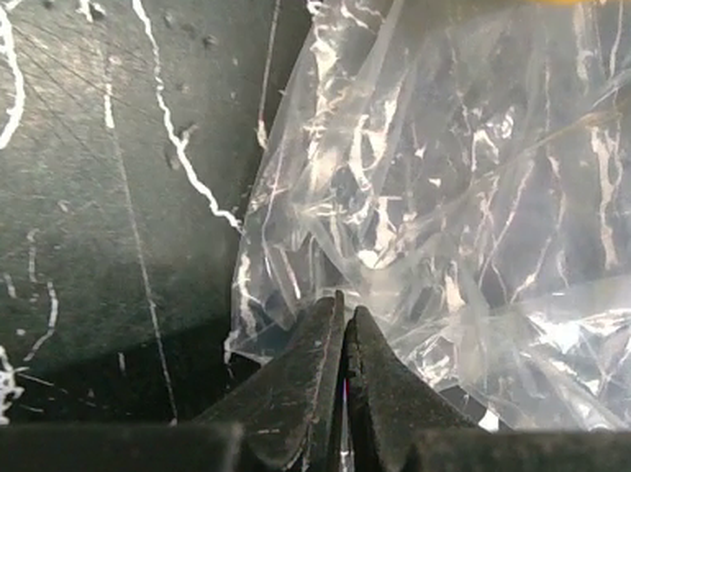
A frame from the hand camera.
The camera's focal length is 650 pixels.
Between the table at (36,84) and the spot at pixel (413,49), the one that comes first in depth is the table at (36,84).
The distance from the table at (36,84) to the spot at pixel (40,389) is 0.051m.
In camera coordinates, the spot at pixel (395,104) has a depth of 0.165m.
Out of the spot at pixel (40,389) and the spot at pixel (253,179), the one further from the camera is the spot at pixel (253,179).
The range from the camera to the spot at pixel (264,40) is 0.135m.
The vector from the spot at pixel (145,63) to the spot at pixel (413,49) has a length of 0.076m.
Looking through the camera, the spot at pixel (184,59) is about 0.124m away.
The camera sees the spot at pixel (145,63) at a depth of 0.118m.
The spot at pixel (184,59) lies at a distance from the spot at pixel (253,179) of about 0.028m.
